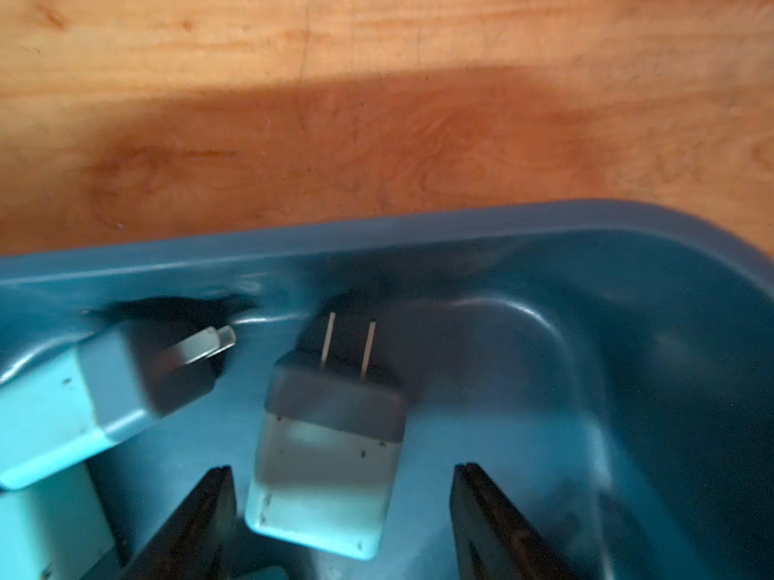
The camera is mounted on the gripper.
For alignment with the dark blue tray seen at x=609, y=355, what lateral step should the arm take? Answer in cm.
right: 8.5 cm

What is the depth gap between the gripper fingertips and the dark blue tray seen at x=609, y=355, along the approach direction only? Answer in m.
around 0.034 m

